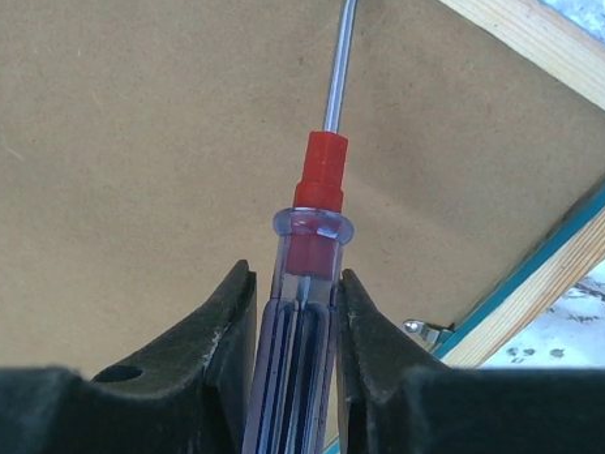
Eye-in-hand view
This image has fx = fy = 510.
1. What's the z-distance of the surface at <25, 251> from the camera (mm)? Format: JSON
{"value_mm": 252}
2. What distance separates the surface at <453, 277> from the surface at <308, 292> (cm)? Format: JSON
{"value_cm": 10.7}
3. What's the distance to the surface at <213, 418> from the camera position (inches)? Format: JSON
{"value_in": 3.0}
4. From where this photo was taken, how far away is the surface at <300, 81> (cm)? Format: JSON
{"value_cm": 18.0}
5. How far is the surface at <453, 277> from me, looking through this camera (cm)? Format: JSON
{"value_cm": 21.5}
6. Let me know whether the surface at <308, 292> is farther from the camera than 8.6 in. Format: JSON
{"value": false}
